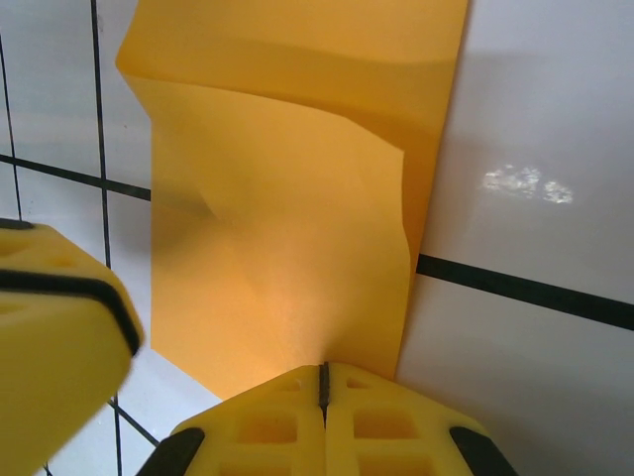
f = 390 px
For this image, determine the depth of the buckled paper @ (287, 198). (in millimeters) ~91 millimetres.
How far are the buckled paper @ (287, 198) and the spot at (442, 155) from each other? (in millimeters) ~36 millimetres.
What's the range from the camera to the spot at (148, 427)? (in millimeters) ~158 millimetres.
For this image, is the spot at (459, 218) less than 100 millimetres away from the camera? Yes.
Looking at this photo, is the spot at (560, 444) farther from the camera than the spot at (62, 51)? No.
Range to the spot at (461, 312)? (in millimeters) ~74 millimetres.
